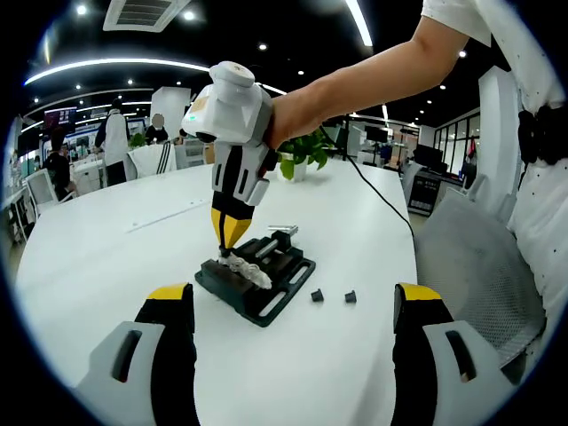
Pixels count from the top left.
1. Which is further off, point [162, 215] or point [371, 122]?
point [371, 122]
2. For this image, determine the depth of point [278, 170].
103.7 cm
3. What's the depth to point [211, 198]?
58.5 cm
4. Does the camera see point [382, 283] from a shorter distance than point [282, 167]? (yes/no)
yes
5. What distance separates point [162, 215] from point [185, 236]?
15.4 cm
6. From the camera, how far is point [185, 236]?
35.8 cm
7. Estimate the true distance between point [278, 170] and point [371, 122].
607.5 cm
